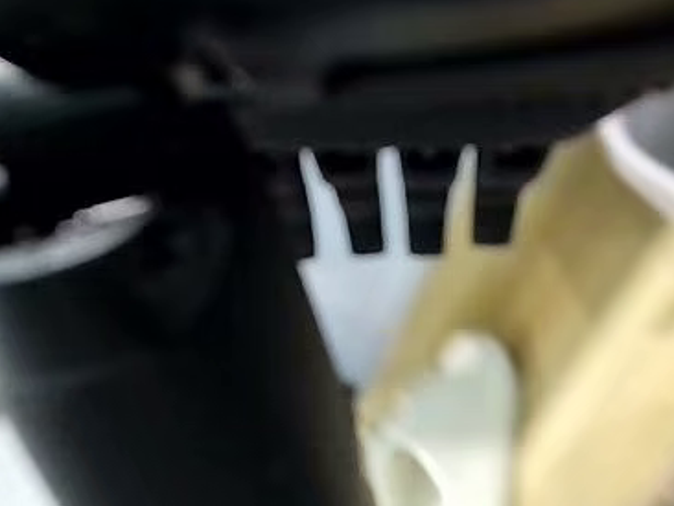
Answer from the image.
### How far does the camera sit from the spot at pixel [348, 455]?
0.092 m

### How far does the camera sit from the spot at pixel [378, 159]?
0.115 m

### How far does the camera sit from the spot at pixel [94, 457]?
0.071 m

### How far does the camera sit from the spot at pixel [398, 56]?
0.053 m

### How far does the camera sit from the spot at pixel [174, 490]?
0.076 m

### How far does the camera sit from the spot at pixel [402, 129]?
0.067 m

